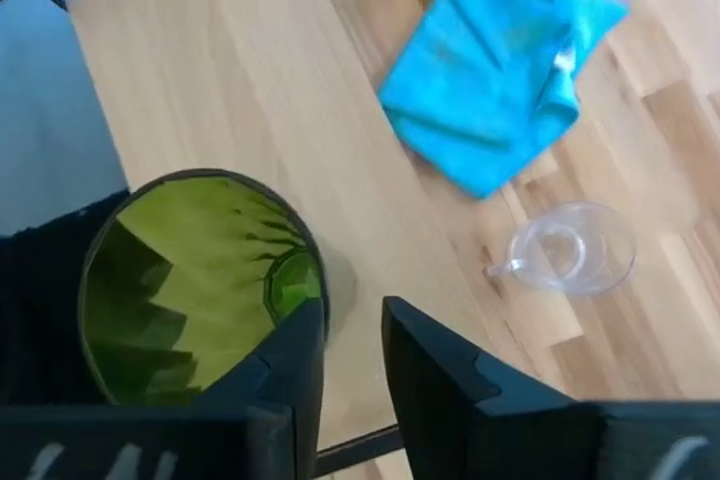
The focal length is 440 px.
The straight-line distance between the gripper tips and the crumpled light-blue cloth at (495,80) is thirty-eight centimetres.
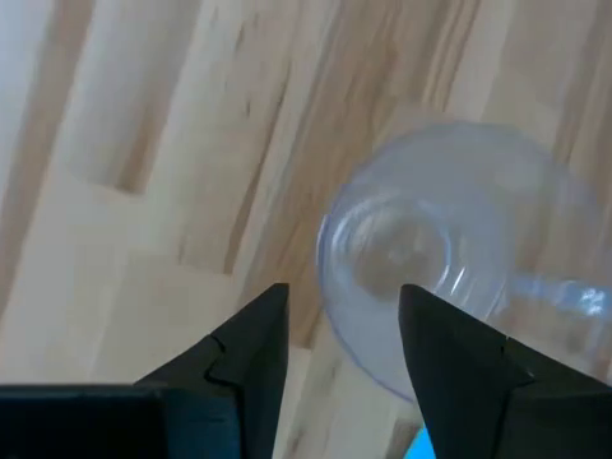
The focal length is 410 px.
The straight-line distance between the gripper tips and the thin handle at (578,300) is thirteen centimetres.
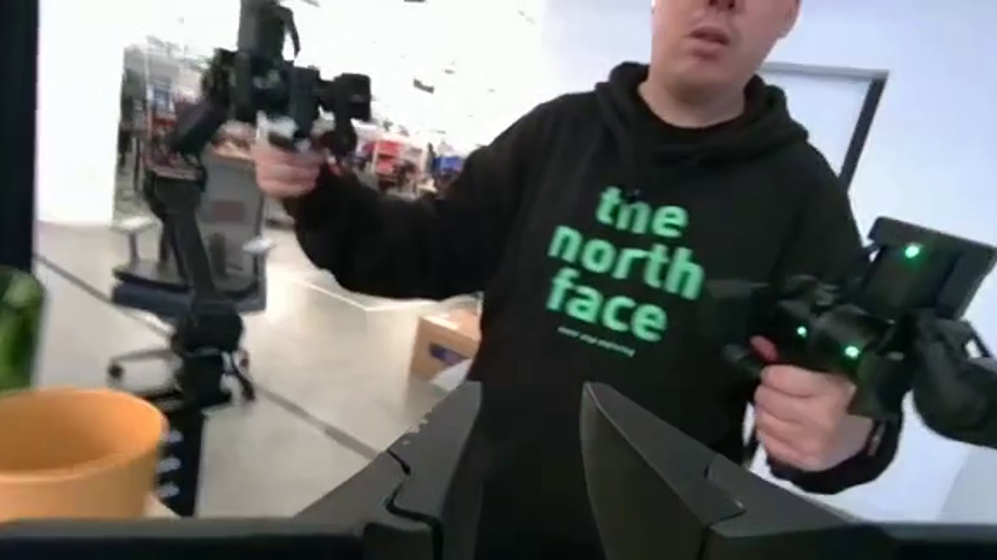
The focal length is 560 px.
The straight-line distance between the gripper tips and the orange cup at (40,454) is twenty-nine centimetres.
